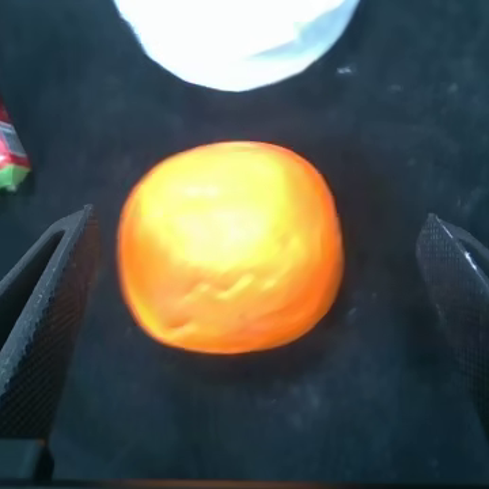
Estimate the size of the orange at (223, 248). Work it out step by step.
Actual span ≈ 6.7 cm
Edge pixels: (118, 260), (340, 235)
Span in pixels = √((340 − 118)² + (260 − 235)²) = 223 px
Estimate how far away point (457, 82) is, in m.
0.172
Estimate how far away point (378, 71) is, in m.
0.176
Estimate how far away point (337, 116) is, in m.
0.179
